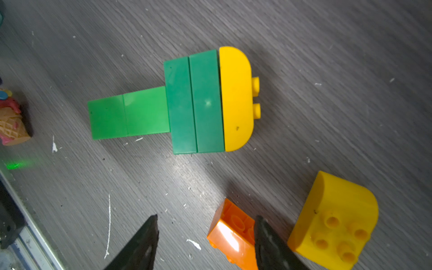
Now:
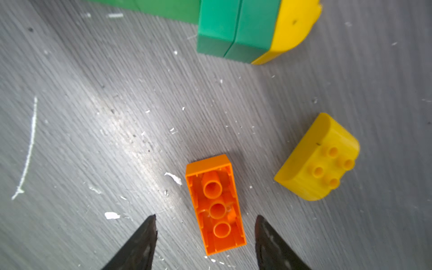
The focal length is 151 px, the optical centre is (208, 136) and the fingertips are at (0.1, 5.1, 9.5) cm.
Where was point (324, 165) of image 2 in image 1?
[328, 236]
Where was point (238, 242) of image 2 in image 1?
out of view
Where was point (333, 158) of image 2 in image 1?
[336, 229]
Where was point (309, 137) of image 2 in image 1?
[310, 200]
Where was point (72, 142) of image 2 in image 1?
[128, 220]
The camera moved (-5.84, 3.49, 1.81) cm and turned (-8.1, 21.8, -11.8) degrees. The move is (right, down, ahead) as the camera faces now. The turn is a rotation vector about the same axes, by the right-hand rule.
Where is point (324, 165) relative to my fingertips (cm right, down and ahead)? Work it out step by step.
In image 1: (328, 236)
Lens distortion: small
With the camera's turn undone = (328, 236) rotated by (8.1, -21.8, 11.8) degrees = (234, 207)
Parallax in x = 234 - 324 = -90 px
Pixels from centre = 234 - 208 = 26 px
Depth = (focal length × move right - pixels from centre × move ahead) / parallax = (151 × (-5.84) - 26 × 1.81) / (-90) = (-881.84 - 47.06) / (-90) = -928.9 / (-90) = 10.3 cm
Right of the camera ≈ 7.9 cm
Down from the camera ≈ 1.8 cm
From the fingertips = (right, down, depth) - fingertips = (7.9, 1.8, 10.3) - (0.1, 5.1, 9.5) = (7.8, -3.3, 0.8) cm
Between the fingers? no
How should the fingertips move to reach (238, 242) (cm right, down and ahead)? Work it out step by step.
In image 1: out of view, so can't triangulate
Depth by eye ≈ 11.4 cm
Right of the camera ≈ 2.2 cm
Down from the camera ≈ 7.5 cm
From the fingertips = (right, down, depth) - fingertips = (2.2, 7.5, 11.4) - (0.1, 5.1, 9.5) = (2.1, 2.4, 1.9) cm
Between the fingers? no
